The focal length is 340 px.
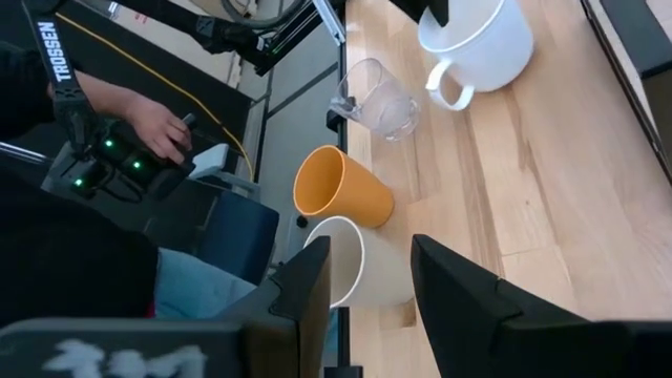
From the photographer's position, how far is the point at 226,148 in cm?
123.4

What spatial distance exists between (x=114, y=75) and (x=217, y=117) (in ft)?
2.413

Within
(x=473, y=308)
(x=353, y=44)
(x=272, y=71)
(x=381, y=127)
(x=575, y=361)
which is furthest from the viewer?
(x=272, y=71)

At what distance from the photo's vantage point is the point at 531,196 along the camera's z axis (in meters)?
0.298

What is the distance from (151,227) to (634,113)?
1.523 m

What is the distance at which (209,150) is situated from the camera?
4.252 feet

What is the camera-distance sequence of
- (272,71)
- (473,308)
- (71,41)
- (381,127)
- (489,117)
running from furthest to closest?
(272,71) → (71,41) → (381,127) → (489,117) → (473,308)

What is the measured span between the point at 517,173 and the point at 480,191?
37 millimetres

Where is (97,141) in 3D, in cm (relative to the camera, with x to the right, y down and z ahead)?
(-31.6, -6.6, 44.3)

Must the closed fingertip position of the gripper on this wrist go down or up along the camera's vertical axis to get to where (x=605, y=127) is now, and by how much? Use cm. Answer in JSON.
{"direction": "up", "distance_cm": 7.1}

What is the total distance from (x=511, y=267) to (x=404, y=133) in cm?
20.6

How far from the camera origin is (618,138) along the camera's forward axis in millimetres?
265

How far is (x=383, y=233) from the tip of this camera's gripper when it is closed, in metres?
0.300

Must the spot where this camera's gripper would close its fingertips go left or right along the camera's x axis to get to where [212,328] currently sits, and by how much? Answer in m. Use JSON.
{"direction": "left", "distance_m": 0.023}

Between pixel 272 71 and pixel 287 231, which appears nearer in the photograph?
pixel 287 231

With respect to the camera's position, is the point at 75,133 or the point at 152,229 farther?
the point at 152,229

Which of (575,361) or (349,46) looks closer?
(575,361)

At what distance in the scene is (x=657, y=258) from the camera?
8.92 inches

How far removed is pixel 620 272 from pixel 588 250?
2.3 centimetres

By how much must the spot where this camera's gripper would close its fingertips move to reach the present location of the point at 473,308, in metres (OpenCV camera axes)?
(0.016, 0.004, -0.043)

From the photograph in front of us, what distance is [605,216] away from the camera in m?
0.255

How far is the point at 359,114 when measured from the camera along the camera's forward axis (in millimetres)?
407

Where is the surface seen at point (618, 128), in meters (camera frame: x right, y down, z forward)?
(0.225, -0.050, 0.267)

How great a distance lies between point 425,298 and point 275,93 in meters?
2.877

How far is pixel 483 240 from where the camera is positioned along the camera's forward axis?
316 millimetres

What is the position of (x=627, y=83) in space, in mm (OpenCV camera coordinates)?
(210, -78, 242)

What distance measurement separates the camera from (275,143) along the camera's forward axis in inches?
98.41
